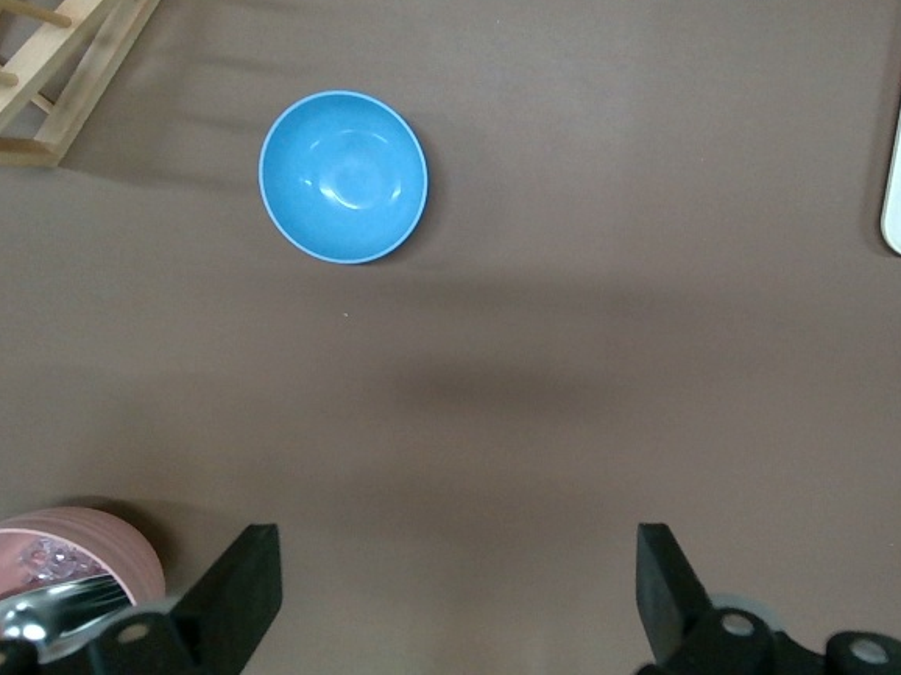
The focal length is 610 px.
Q: Range to the blue bowl near (343, 172)? Reply in plain English.
A: From the lens, the blue bowl near (343, 172) is about 52.0 cm away.
Q: How broad is the blue bowl near (343, 172)? Reply in plain English.
A: The physical width of the blue bowl near (343, 172) comes out to 13.4 cm.
Q: How far from the camera would you say the pink bowl near (94, 530) is? Reply in plain English.
A: The camera sees the pink bowl near (94, 530) at a depth of 55.1 cm.
